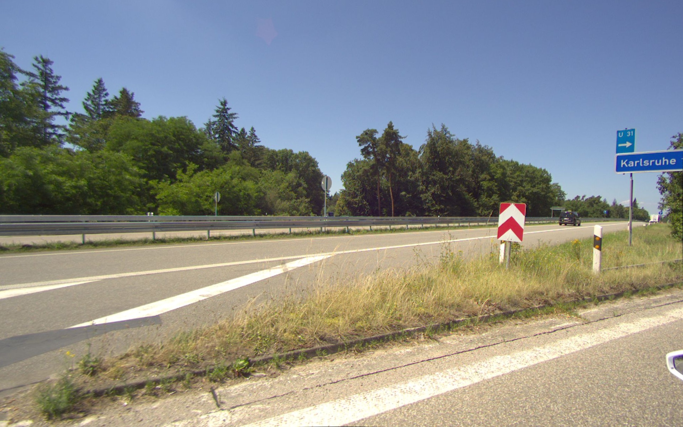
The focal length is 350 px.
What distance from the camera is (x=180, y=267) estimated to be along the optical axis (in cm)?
713

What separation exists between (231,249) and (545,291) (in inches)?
307

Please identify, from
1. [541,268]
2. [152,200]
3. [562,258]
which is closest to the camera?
[541,268]

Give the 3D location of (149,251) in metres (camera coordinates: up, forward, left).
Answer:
(-0.89, 9.23, 5.13)

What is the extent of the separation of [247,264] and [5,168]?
2943 cm

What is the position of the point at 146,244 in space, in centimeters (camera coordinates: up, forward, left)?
(-81, 1036, 586)

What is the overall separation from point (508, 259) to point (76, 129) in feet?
206

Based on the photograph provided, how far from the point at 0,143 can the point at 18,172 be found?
6.57 m

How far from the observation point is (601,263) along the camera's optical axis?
23.5 ft

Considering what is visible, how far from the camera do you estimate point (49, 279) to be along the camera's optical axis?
19.1ft

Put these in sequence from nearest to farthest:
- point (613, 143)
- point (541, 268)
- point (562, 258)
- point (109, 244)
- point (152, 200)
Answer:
point (541, 268)
point (562, 258)
point (109, 244)
point (613, 143)
point (152, 200)

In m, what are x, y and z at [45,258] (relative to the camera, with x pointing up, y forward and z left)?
(-0.88, 7.65, 6.53)

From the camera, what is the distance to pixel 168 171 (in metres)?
45.1

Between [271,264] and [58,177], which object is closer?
[271,264]

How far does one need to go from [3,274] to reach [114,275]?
1857 millimetres

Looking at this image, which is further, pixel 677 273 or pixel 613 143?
pixel 613 143

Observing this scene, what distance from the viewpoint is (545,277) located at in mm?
5872

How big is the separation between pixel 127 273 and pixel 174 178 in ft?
146

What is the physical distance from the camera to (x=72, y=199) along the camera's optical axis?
30037 mm

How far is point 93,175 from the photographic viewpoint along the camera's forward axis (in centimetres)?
3161

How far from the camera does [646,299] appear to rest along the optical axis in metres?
5.88

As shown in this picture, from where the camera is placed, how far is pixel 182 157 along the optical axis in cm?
4714

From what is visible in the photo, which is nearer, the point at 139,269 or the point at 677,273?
the point at 139,269
